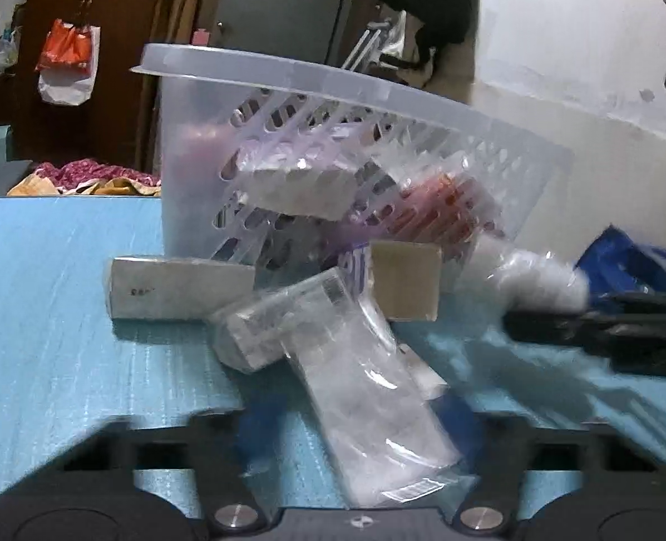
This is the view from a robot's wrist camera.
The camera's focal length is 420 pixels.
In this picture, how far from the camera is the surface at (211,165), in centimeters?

Maybe 19.1 cm.

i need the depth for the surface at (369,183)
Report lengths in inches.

Close to 8.8 in.

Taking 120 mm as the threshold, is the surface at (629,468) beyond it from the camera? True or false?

false

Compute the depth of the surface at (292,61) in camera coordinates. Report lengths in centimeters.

16.5 cm from the camera.

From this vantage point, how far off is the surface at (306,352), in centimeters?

It's 16.5 cm away.

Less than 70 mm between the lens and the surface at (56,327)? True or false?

false

